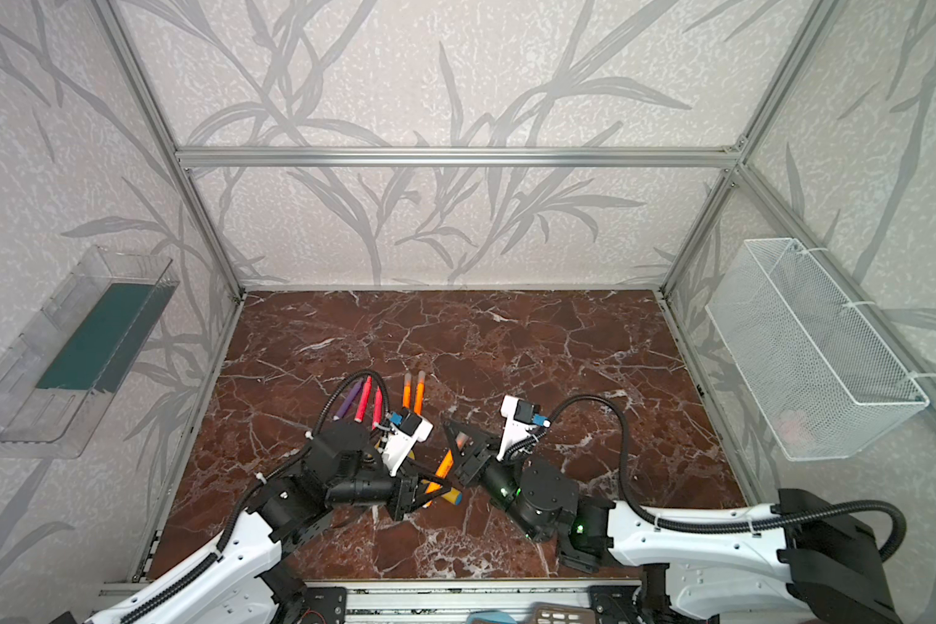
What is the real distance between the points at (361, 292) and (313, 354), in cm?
23.5
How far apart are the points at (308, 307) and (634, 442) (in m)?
0.85
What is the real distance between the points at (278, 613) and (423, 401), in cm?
48.6
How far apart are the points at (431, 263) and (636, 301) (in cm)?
56.1
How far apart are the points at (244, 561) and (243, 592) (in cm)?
15.5
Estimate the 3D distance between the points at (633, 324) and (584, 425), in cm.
34.5
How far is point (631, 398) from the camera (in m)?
1.02
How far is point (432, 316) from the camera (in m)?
1.18
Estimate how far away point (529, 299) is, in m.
1.22
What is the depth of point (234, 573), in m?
0.50
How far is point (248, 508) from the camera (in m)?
0.55
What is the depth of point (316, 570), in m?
0.80
